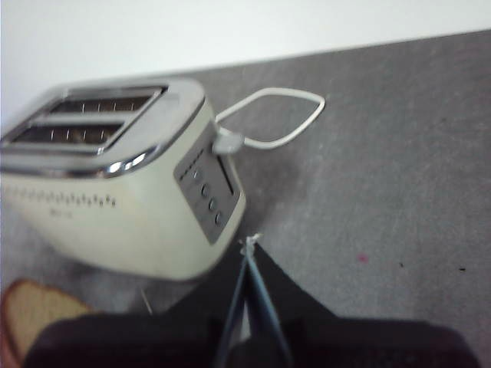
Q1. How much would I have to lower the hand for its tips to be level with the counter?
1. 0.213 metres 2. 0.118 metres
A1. 1. 0.213 metres

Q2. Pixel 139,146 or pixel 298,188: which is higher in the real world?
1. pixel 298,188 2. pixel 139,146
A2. 2. pixel 139,146

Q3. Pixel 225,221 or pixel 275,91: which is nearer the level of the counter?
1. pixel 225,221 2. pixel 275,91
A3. 2. pixel 275,91

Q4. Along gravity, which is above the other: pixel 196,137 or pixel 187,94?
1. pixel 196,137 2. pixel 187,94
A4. 2. pixel 187,94

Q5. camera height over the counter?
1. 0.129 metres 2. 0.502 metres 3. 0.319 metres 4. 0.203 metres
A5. 3. 0.319 metres

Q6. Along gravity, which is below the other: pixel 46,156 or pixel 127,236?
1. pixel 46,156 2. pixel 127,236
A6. 2. pixel 127,236

